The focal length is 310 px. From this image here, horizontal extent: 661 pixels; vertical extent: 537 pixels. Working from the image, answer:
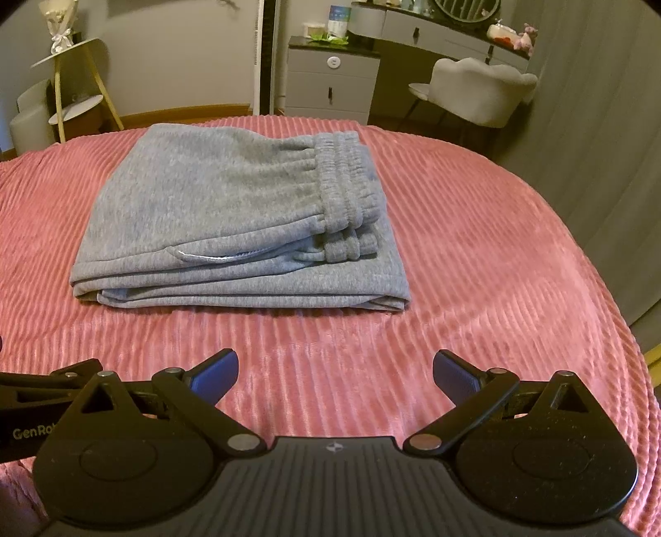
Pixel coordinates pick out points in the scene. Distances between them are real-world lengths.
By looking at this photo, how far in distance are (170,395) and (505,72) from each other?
1.357 metres

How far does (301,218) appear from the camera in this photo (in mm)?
257

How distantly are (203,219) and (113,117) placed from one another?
211.6cm

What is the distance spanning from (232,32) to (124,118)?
963 mm

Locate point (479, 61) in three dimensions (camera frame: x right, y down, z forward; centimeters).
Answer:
(55.8, -87.2, 90.4)

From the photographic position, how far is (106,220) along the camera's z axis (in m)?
0.245

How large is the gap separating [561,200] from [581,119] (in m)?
0.372

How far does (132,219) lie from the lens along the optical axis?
0.248m

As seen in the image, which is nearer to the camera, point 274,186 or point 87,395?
point 87,395

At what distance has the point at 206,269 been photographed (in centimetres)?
24.1

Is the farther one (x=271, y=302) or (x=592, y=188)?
(x=592, y=188)

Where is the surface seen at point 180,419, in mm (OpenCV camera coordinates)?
(-39, 34, 65)

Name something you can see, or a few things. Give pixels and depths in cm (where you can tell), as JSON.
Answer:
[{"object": "white chair", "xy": [479, 91], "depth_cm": 99.5}, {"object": "dressing table", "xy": [446, 29], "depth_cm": 97.8}, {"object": "gold tiered side table", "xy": [77, 109]}]

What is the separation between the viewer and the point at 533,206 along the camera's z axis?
49.0 cm

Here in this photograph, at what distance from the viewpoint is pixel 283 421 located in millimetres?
215

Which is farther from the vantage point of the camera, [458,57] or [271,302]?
[458,57]

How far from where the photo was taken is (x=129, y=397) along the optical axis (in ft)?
0.207

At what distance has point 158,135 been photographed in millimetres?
318
